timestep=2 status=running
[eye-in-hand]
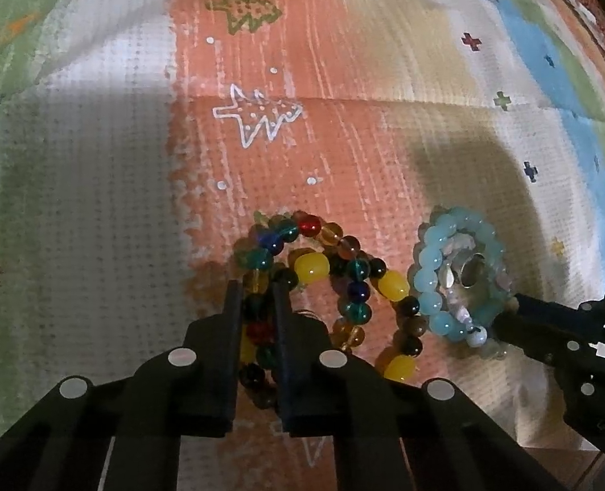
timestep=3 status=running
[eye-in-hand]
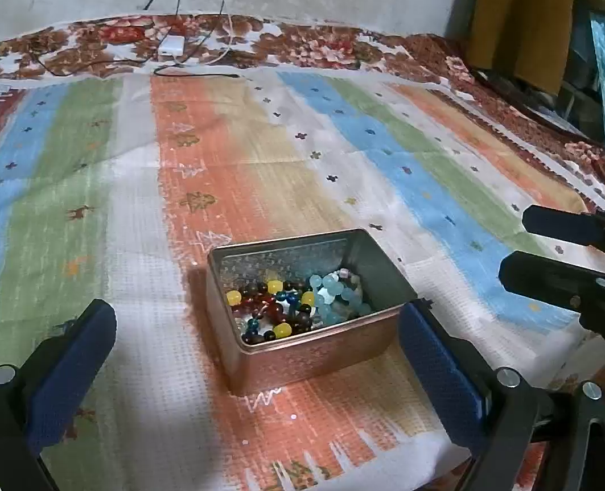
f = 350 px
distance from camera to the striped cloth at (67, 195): 34.1 centimetres
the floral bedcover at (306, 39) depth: 97.5 centimetres
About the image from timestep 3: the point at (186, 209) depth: 38.1 centimetres
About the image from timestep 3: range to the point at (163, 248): 32.7 centimetres
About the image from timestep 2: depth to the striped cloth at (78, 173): 12.2 centimetres
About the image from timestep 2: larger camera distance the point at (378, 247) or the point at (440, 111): the point at (440, 111)
